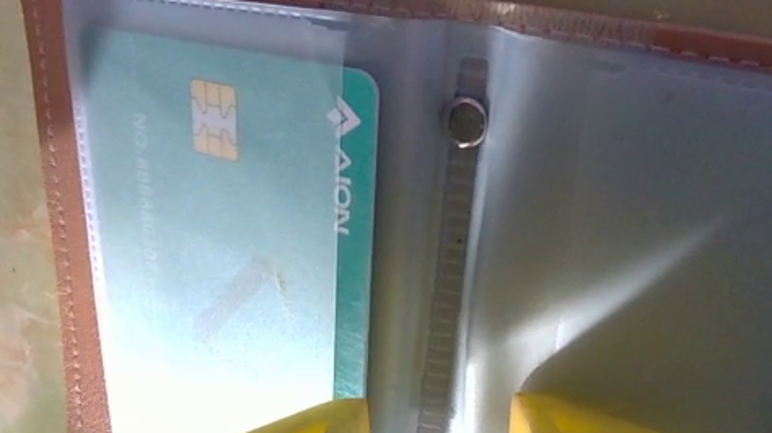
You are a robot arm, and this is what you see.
Query: In standard pixel coordinates, does the thin metal strip have a smaller x-coordinate than the teal-green credit card seen at (230, 259)?
Result: no
Query: Suppose this picture is shown in an ordinary, unmirrored preview. Does the teal-green credit card seen at (230, 259) appear on the right or left side of the thin metal strip?
Result: left
